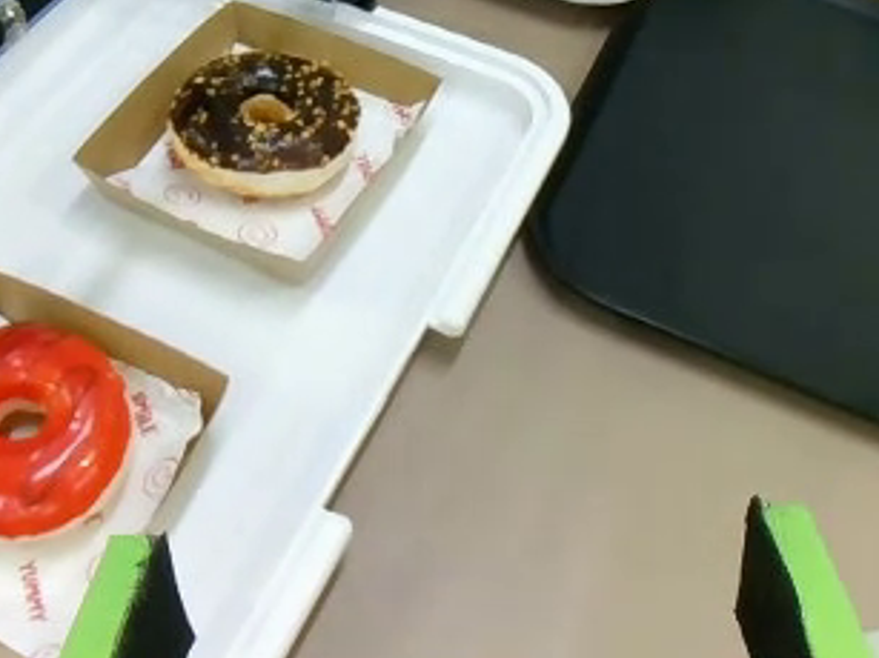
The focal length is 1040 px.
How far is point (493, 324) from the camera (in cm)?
47.9
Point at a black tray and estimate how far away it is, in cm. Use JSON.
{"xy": [785, 184], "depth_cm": 54.8}
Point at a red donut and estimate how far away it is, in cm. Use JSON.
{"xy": [1, 484], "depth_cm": 36.9}
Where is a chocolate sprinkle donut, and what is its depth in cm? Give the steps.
Location: (256, 113)
Edges: (170, 113), (359, 113)
Apparent size = 359 − 170 = 189 px
Actual size ≈ 9.5 cm
Distance from the camera = focal length × actual size ÷ apparent size = 1040 × 9.5 ÷ 189 = 52.3 cm
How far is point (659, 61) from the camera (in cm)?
60.7
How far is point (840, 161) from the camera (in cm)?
56.3
